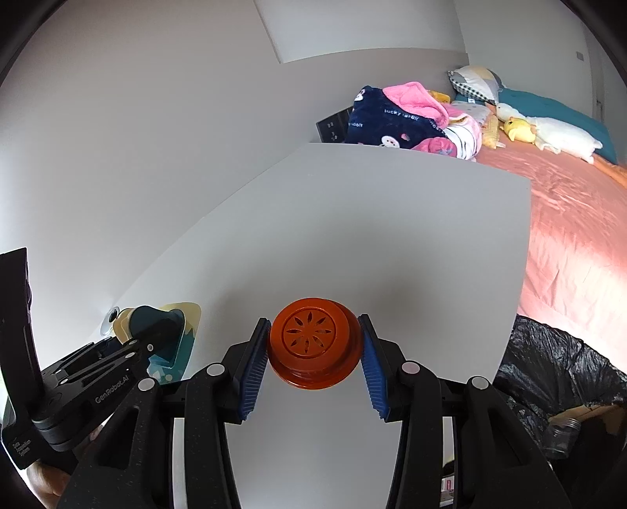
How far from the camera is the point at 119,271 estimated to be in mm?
332

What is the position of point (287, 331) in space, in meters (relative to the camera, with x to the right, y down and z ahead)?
(-0.012, 0.030, 0.101)

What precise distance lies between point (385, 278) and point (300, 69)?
1.751ft

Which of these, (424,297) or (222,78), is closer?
(424,297)

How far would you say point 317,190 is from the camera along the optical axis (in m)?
0.363

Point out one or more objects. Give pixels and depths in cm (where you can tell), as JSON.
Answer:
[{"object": "pink bed", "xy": [568, 235]}, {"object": "black bag", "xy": [548, 372]}, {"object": "orange lid", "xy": [314, 344], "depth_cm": 9.5}, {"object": "white bench", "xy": [352, 235], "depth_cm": 27.0}, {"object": "wall", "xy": [137, 137], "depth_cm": 27.7}]

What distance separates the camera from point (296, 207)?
347 millimetres

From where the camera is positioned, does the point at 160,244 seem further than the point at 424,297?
Yes

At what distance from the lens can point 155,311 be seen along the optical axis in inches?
6.19

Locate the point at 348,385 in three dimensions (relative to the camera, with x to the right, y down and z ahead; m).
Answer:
(0.026, 0.091, 0.163)

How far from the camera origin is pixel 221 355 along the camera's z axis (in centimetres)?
21.2

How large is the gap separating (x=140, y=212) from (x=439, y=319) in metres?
0.457

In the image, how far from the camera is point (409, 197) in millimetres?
286

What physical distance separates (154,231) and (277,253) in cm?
26.4

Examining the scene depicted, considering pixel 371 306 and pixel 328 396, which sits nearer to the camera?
pixel 328 396

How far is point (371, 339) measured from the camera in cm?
9.6

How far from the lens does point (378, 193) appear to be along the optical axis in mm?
310

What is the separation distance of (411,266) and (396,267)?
15 millimetres
